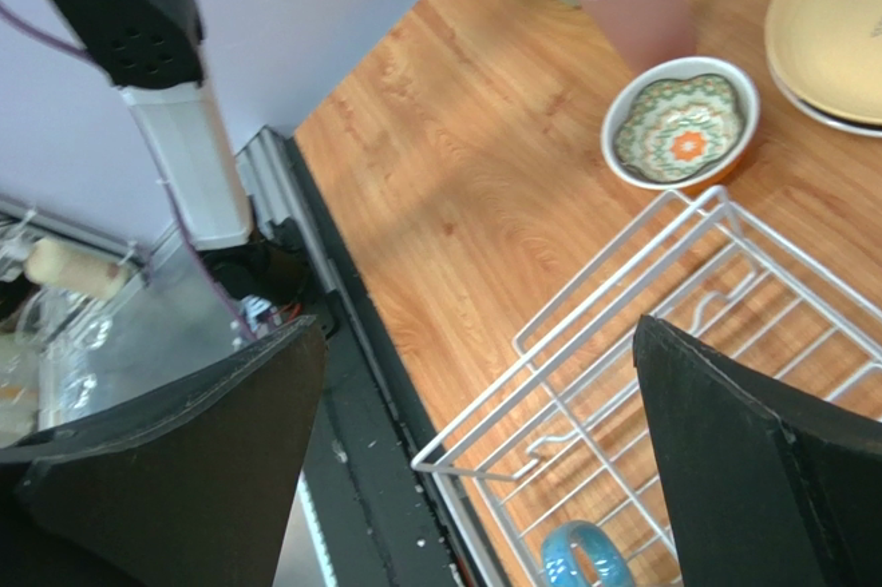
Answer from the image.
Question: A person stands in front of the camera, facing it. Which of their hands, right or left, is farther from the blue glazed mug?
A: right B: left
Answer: A

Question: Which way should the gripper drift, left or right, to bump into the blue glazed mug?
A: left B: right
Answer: B

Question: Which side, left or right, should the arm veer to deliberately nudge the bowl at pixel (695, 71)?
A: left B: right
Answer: B

